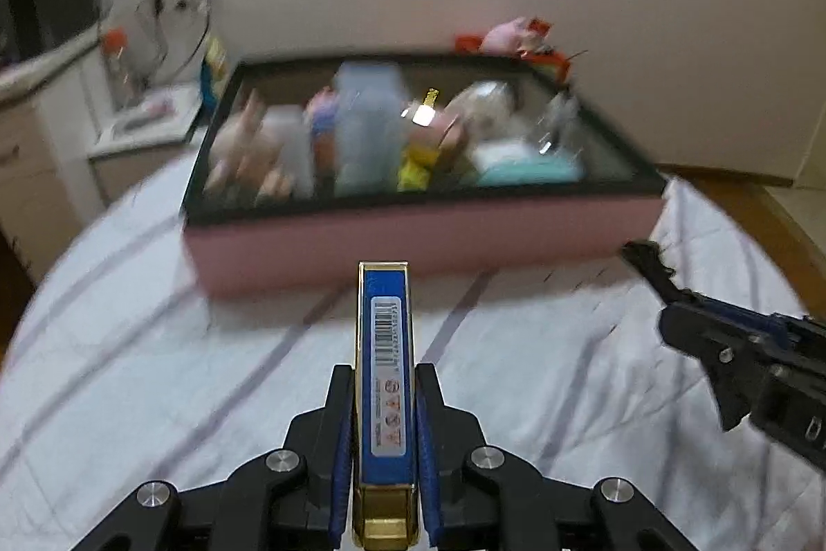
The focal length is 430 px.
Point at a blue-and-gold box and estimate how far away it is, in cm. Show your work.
Location: (384, 366)
Edge pixels: (356, 407), (415, 407)
Span in the image = 415 - 356 = 59 px
Actual span ≈ 1.4 cm
Distance from the camera = focal length * actual span / span in the image = 430 * 1.4 / 59 = 10.2 cm
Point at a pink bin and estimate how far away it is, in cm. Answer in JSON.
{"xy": [424, 241], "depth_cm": 21.3}
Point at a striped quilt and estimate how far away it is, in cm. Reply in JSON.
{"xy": [223, 394], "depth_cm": 17.4}
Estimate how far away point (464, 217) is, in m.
0.207
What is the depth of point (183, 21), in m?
1.033
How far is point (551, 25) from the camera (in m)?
1.216
